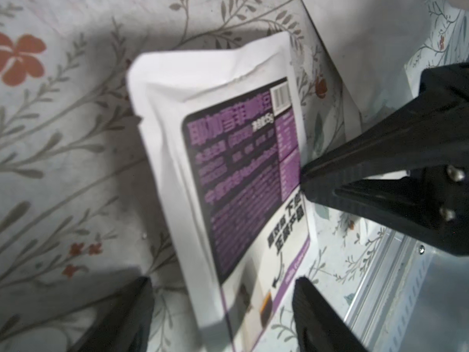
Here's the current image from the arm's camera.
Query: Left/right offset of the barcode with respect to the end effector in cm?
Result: 2.8 cm to the right
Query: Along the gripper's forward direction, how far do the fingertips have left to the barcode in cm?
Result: 5.5 cm
